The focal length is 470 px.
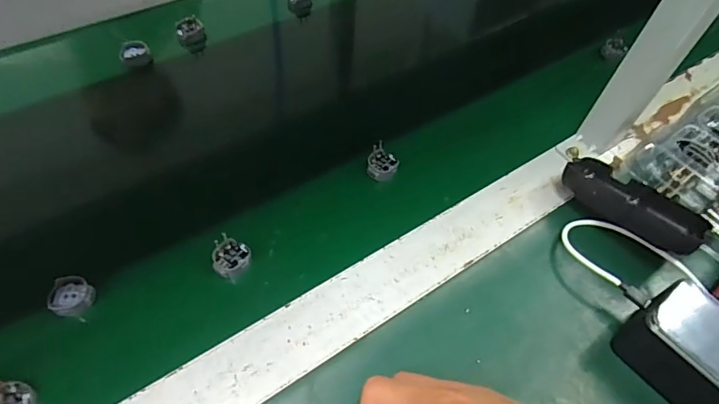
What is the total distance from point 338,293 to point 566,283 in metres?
0.18

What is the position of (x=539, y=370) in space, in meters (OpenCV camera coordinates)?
(0.123, 0.116, 0.326)

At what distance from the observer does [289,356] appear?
0.32 m

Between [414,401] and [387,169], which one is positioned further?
[387,169]

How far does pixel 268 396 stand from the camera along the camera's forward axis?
308mm

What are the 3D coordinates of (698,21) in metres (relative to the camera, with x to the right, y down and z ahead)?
(0.234, -0.124, 0.327)

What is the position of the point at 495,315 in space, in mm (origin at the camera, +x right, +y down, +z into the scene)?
(100, 83, 350)

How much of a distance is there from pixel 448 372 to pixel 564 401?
0.08 metres

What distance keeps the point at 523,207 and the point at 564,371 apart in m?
0.14

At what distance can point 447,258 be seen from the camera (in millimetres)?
373

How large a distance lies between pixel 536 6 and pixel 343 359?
0.95 metres

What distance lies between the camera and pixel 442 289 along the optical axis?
359 millimetres

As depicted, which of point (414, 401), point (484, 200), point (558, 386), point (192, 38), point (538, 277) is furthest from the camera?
point (192, 38)

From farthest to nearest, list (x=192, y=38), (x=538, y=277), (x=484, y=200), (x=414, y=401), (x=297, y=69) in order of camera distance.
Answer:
1. (x=297, y=69)
2. (x=192, y=38)
3. (x=484, y=200)
4. (x=538, y=277)
5. (x=414, y=401)

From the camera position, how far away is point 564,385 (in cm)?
32.1

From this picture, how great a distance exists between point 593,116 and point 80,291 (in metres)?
0.44

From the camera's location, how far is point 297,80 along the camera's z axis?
0.94m

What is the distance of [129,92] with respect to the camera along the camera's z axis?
0.92 meters

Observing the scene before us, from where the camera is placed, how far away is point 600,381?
1.061ft

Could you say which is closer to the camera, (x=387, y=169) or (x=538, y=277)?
(x=538, y=277)

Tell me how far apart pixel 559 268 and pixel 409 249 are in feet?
0.39

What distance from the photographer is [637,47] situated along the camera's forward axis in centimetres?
36.5

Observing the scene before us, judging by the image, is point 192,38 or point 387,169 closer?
point 387,169
